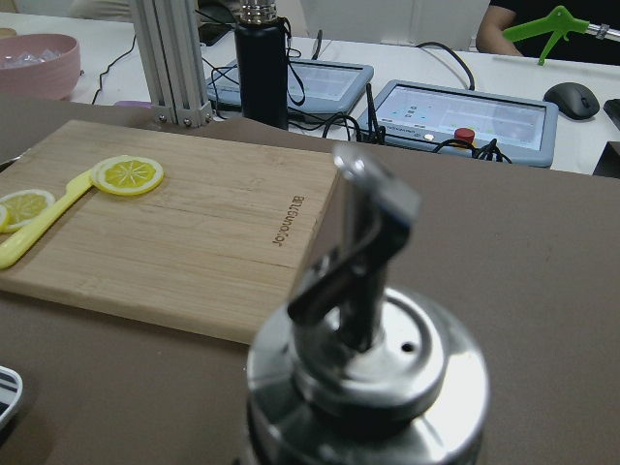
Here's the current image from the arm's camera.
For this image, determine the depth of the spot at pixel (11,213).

It's about 15.1 inches away.

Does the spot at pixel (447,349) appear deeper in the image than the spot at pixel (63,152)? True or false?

false

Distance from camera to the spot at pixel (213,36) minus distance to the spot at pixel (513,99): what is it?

About 15.9 inches further away.

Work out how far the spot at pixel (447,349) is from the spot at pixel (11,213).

Just about 14.9 inches.

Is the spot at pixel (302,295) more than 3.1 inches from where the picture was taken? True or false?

true

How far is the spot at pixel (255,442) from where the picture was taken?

Its depth is about 6.8 inches.

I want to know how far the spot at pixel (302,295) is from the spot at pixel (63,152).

About 16.5 inches, straight-line.

